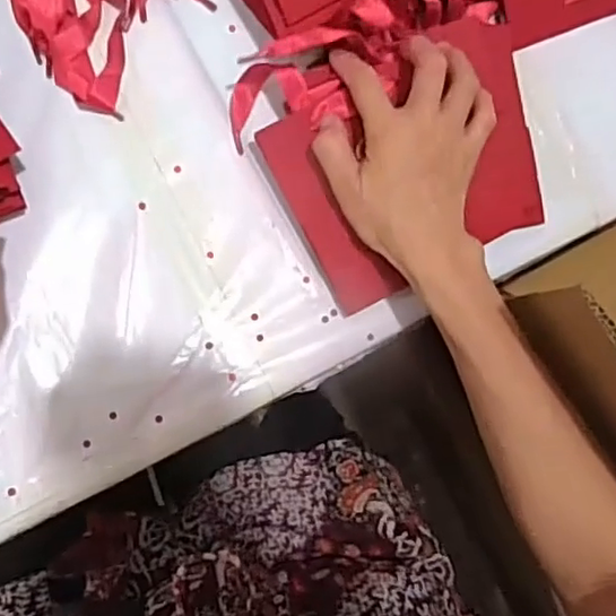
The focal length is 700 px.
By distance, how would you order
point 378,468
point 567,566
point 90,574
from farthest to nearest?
1. point 378,468
2. point 90,574
3. point 567,566

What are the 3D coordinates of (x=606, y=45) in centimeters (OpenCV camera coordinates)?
(22.7, -20.2, 54.3)

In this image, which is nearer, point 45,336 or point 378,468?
point 45,336

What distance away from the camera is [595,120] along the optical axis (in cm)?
54.2

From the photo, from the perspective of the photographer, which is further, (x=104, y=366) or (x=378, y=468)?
(x=378, y=468)

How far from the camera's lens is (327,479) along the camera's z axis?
56.5 cm

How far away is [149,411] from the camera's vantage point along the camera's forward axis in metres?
0.46

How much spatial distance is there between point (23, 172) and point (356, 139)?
22.6 cm

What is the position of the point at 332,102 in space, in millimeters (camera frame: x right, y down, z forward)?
(16, -139, 462)

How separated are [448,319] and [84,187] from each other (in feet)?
0.83

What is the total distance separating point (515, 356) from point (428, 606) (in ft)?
0.61

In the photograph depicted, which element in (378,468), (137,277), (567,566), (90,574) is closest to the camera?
(567,566)

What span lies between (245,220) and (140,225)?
72mm

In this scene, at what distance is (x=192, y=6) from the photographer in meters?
0.49

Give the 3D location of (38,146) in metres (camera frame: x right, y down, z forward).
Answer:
(-0.184, -0.111, 0.459)

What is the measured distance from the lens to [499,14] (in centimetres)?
52.3

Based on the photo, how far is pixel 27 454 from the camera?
44.2 centimetres

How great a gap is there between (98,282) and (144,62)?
15.8 cm

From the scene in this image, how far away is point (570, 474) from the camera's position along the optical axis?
42.0 cm

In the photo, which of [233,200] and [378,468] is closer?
[233,200]

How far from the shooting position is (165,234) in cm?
46.8

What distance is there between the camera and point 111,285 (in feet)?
1.51

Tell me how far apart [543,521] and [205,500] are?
257mm
